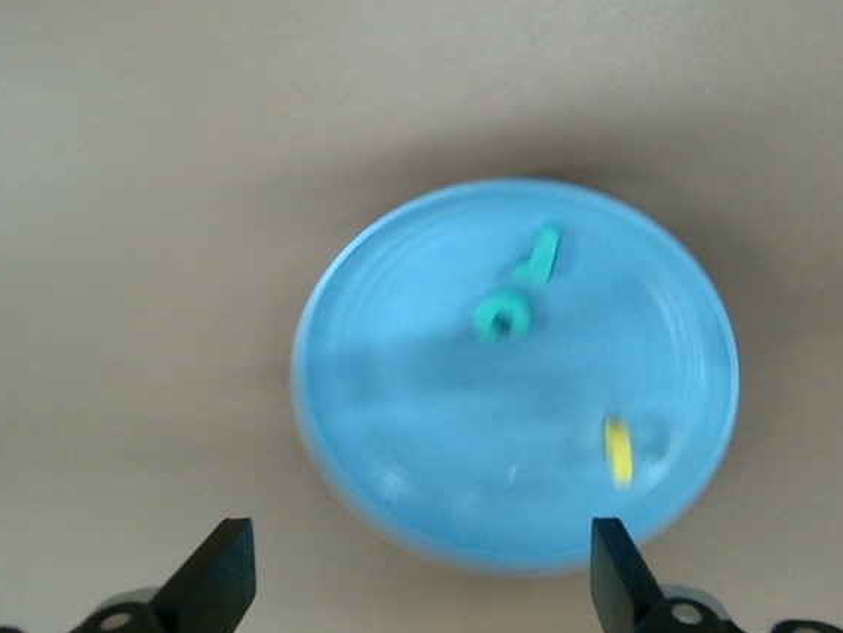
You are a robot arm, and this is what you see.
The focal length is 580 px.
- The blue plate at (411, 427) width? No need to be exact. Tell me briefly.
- The blue plate at (411, 427) measures 194 millimetres across.
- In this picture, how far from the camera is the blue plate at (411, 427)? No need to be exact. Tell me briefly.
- The camera sees the blue plate at (411, 427) at a depth of 291 millimetres.
